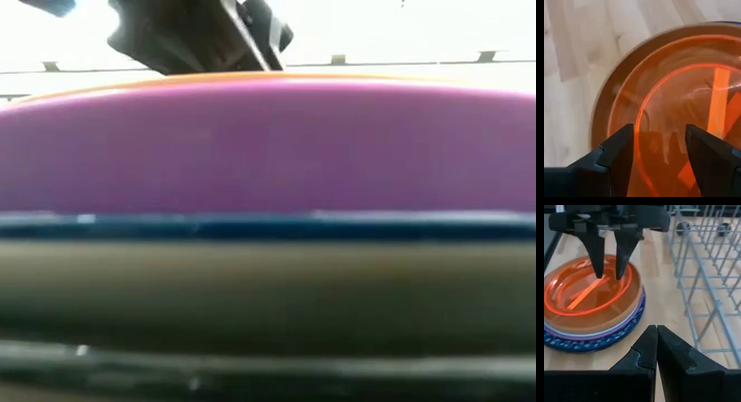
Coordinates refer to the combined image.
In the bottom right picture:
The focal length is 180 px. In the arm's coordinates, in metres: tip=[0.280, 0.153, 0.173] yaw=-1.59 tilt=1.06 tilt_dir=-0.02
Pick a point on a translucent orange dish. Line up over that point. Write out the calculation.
Translucent orange dish: pixel (588, 290)
Where the gripper would land: (650, 401)
Gap right in the picture ≈ -0.111 m
Gap up in the picture ≈ 0.169 m
Picture right, in the arm's axes = (cos(yaw), sin(yaw)) = (cos(-1.59), sin(-1.59)) = (-0.019, -1.000)
Picture up, in the arm's axes = (-sin(yaw), cos(yaw)) = (1.000, -0.019)
Move = gap right × picture right + gap up × picture up = -0.111 × (-0.019, -1.000) + 0.169 × (1.000, -0.019) = (0.171, 0.108) m
Target = tip + move = (0.280, 0.153) + (0.171, 0.108) = (0.451, 0.261) m
Distance to move = √(0.171² + 0.108²) = 0.202 m
Lined up already (within 0.02 m)? 0.202 ≥ 0.02, so no
